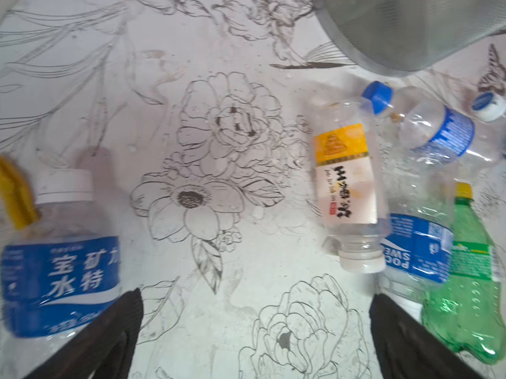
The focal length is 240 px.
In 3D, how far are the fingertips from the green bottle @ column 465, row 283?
25.2 cm

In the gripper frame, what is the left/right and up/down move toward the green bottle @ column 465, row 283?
right 20.3 cm; down 11.0 cm

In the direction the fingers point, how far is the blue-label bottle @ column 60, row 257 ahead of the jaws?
4.2 cm

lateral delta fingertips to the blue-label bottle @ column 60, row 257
left 11.4 cm

